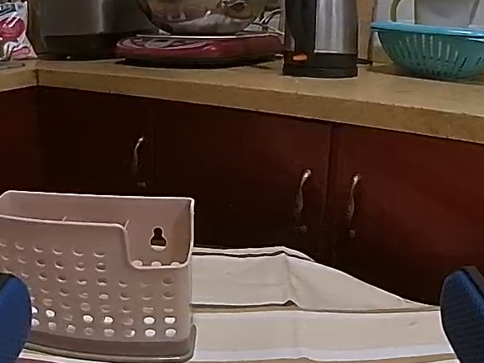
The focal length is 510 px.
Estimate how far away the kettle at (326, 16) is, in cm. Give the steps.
True size: about 13.9 cm
Endpoints: (284, 16), (357, 16)
Apparent size = 357 - 284 = 73 px
Depth = focal length * true size / apparent size = 510 * 13.9 / 73 = 97.1 cm
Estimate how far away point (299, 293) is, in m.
0.58
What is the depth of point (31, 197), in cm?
46.0
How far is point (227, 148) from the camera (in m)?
0.86
